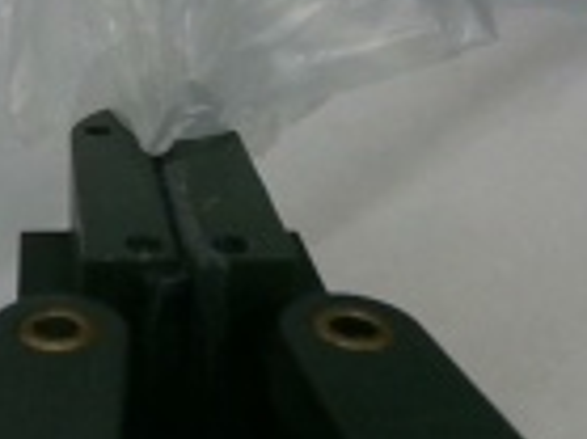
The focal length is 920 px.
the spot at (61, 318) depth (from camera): 0.072 m
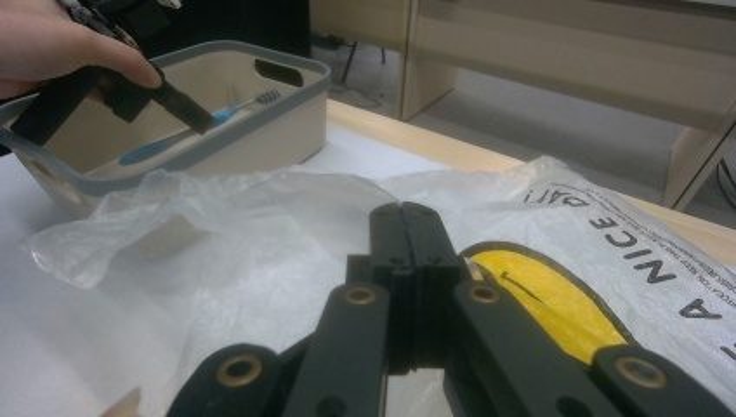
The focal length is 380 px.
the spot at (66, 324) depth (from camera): 0.268 m
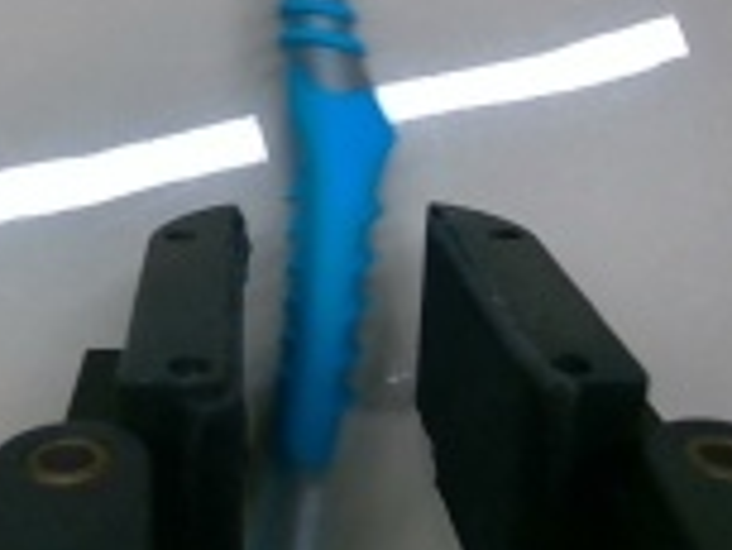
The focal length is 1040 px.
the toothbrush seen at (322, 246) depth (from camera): 0.093 m
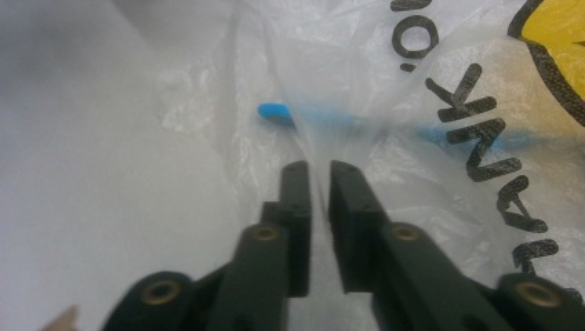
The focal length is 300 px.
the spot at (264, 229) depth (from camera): 0.067 m
